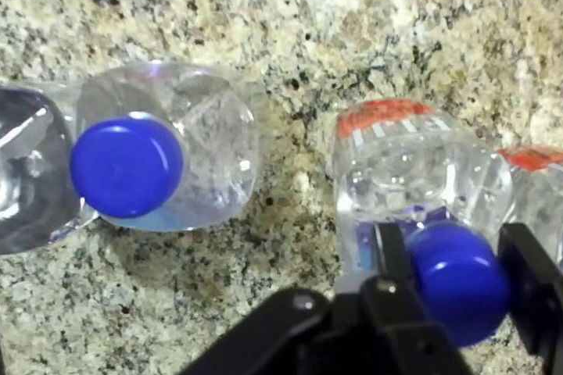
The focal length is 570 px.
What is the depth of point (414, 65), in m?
0.343
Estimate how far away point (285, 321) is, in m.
0.115
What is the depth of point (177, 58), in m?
0.333
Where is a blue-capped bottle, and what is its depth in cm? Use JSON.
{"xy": [165, 163], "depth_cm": 16.3}
